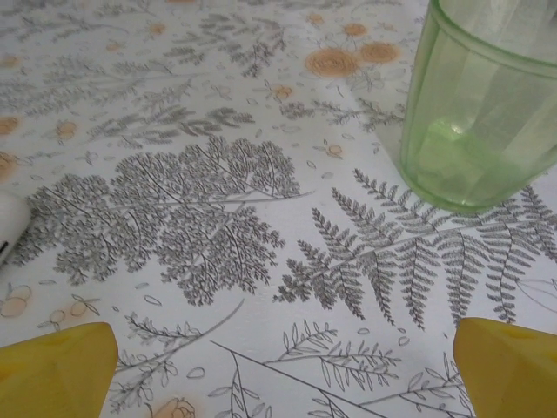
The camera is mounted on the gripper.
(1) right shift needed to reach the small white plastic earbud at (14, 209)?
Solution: Nope.
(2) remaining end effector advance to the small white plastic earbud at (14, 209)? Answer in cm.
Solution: 8.2 centimeters.
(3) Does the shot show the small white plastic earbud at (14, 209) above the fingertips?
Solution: Yep.
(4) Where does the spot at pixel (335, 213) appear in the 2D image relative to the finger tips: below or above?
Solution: Above.
